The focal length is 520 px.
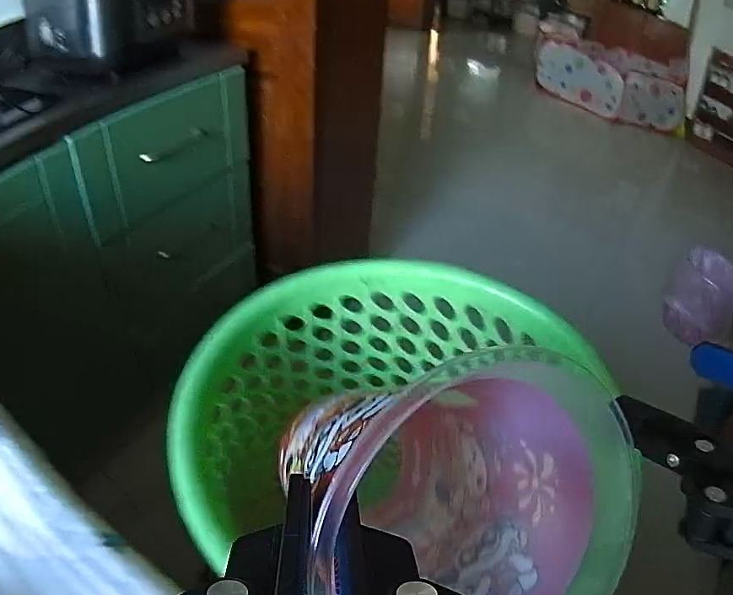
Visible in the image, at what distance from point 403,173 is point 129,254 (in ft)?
4.860

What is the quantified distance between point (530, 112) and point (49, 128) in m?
2.970

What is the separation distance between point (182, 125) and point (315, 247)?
0.440 meters

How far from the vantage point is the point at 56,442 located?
0.848m

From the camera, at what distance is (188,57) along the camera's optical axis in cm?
84.3

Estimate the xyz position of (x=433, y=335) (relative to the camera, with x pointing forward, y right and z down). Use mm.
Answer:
(398, 51, 29)

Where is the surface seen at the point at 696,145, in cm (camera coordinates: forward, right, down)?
(319.3, 245.1, -119.4)

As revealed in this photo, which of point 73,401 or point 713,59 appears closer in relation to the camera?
point 73,401

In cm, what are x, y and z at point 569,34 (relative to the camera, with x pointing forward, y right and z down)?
(397.7, 183.2, -238.4)

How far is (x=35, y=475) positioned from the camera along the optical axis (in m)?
0.207

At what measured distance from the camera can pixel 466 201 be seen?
6.659ft

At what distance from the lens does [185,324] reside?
107.9 centimetres

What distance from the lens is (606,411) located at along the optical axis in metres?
0.129

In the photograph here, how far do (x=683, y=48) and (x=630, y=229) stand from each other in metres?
2.550

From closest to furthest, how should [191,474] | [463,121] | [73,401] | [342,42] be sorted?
[191,474]
[73,401]
[342,42]
[463,121]

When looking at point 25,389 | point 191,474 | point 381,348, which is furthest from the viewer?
point 25,389

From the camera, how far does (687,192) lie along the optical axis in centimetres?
247.4

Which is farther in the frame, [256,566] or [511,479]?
[511,479]

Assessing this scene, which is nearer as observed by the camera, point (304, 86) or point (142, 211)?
point (142, 211)

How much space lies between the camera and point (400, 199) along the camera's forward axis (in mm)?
1980

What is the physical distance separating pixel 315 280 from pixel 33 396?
702 millimetres

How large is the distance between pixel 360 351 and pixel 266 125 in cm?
76.8

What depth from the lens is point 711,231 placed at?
2170 mm
